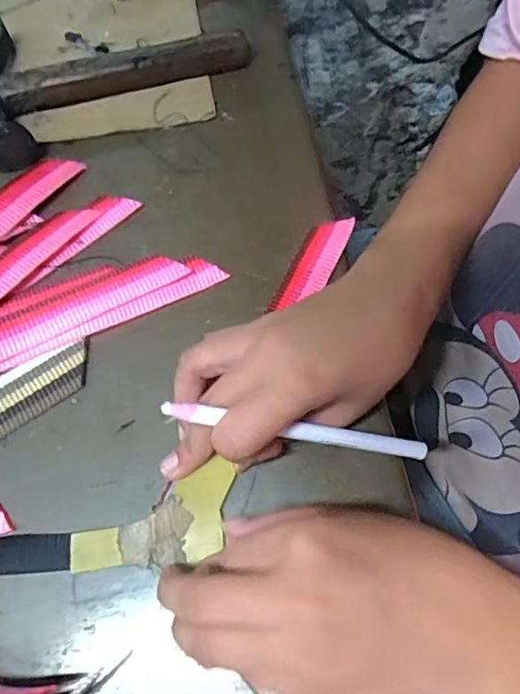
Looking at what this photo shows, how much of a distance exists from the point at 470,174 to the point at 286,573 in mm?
230

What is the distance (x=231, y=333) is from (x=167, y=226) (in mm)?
115

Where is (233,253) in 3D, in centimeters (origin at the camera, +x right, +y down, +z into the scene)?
(-1.5, -5.9, 32.9)

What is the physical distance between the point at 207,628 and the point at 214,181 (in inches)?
10.30

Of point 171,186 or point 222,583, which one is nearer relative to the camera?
point 222,583

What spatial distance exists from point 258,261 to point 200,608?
0.20 meters

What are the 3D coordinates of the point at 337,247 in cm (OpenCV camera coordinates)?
(4.9, -6.2, 31.8)

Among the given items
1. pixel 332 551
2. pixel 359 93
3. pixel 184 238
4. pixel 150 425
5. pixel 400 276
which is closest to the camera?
pixel 332 551

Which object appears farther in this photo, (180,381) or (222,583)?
(180,381)

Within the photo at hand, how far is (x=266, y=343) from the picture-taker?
24.0 cm

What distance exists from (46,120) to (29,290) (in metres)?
0.13

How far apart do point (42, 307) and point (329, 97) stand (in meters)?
0.39

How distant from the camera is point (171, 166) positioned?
0.35m

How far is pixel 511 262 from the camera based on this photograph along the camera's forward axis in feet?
0.78

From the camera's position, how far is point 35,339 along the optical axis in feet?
1.01

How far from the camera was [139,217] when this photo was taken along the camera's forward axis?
1.126ft

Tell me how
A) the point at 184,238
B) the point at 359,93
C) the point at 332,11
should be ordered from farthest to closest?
the point at 359,93
the point at 332,11
the point at 184,238

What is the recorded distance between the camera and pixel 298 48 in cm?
51.8

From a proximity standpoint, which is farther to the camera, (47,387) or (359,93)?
(359,93)

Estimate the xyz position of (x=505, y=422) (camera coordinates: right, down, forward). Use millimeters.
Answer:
(140, 43, 288)

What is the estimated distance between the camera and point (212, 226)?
33.8 centimetres

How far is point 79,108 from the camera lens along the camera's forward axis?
377 millimetres

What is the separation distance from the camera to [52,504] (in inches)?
11.05
